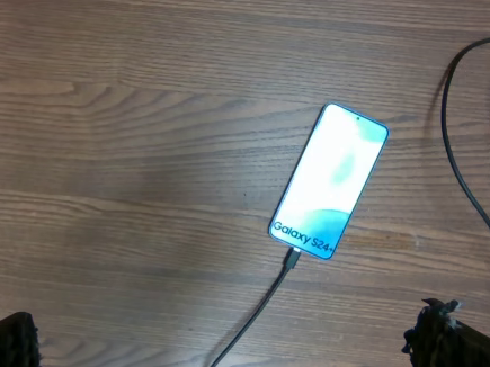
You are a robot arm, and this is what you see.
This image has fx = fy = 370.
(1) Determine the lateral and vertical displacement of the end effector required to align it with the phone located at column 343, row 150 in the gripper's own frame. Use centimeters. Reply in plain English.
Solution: The in-plane displacement from the gripper axis to the phone located at column 343, row 150 amounts to 14 cm to the right and 5 cm down.
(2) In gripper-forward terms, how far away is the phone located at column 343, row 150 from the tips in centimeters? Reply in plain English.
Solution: Depth-wise, along the approach, the phone located at column 343, row 150 lies in front of the fingers by 30 cm.
